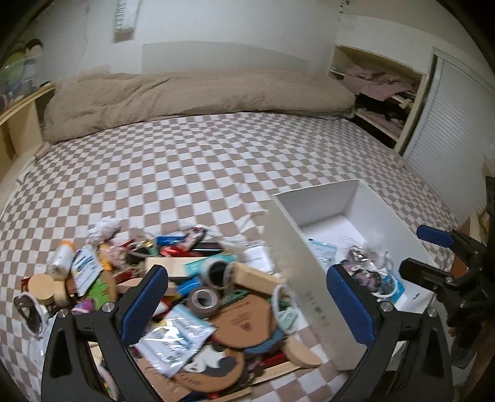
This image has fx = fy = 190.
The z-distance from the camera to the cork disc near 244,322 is 22.7 cm.
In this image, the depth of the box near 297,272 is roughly 27.4 cm.
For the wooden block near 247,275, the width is 3.2 cm.
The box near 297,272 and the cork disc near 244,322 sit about 10.8 cm from each other.
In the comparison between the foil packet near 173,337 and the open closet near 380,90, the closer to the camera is the foil packet.
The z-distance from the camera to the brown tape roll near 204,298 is 23.1 cm.
